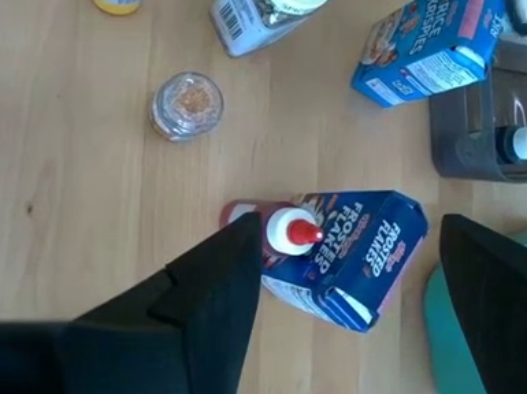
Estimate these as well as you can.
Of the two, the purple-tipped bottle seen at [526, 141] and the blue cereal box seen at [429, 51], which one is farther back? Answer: The purple-tipped bottle.
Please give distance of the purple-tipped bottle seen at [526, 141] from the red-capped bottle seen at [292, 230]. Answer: 22.6 cm.
